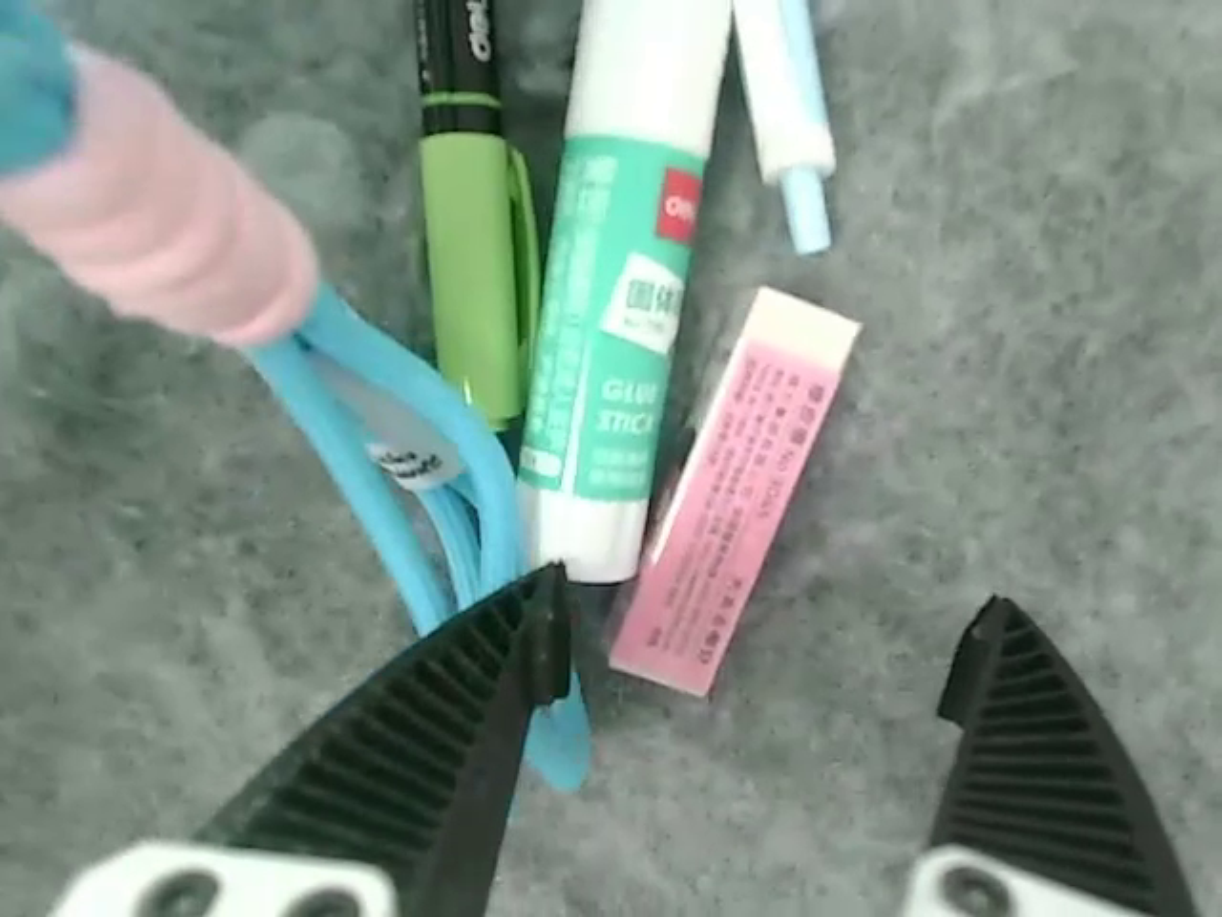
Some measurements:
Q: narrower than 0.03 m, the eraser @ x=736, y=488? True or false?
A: true
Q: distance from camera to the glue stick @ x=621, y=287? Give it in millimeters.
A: 121 mm
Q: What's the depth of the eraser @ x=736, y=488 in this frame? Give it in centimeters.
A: 13.2 cm
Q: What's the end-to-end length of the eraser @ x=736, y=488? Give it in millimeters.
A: 63 mm
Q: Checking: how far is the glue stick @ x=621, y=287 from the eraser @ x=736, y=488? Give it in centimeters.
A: 3.5 cm
